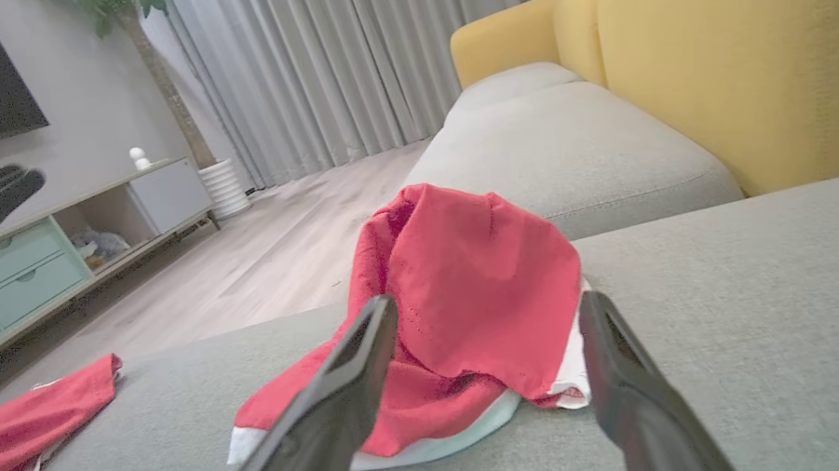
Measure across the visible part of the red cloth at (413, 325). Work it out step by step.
Actual size ~ 14.5 cm
Edge pixels: (387, 455), (442, 188)
Size in the image = sqrt((442 - 387)**2 + (455 - 188)**2) = 273 px
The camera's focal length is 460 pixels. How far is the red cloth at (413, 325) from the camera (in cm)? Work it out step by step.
Distance = focal length * actual size / size in the image = 460 * 14.5 / 273 = 24.4 cm
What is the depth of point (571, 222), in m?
0.597
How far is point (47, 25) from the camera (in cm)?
241.9
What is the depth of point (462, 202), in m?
0.272
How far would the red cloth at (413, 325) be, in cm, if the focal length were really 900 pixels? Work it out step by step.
Distance = focal length * actual size / size in the image = 900 * 14.5 / 273 = 47.8 cm
